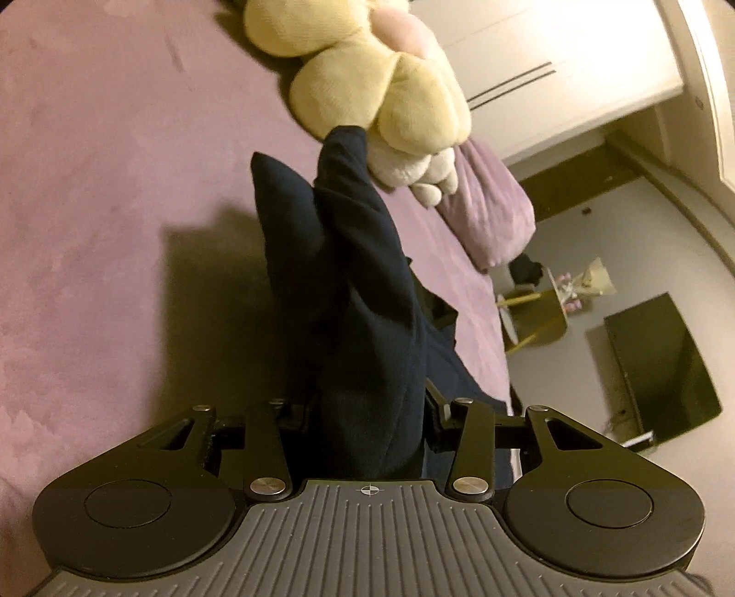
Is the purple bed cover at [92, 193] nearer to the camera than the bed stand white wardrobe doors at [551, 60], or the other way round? the purple bed cover
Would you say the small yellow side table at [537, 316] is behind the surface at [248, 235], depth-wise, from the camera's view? yes
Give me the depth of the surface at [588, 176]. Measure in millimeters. 3038 millimeters
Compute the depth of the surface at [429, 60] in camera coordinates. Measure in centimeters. 50 centimeters
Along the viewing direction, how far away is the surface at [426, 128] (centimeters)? 51 centimeters
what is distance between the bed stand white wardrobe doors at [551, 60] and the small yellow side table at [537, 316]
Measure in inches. 73 inches
